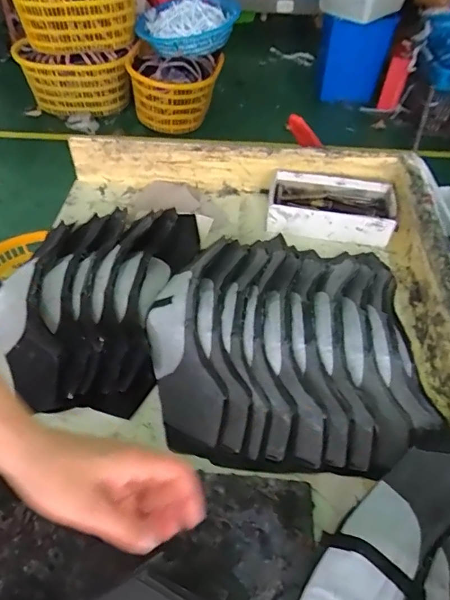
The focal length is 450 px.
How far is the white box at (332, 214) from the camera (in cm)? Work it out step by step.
Edge pixels: (269, 200), (396, 217)
True size ≈ 20.1 cm
Size in pixels = √((396 − 269)² + (217 − 200)²) = 128 px
Distance from the camera = focal length × true size / size in pixels = 450 × 20.1 / 128 = 70.7 cm
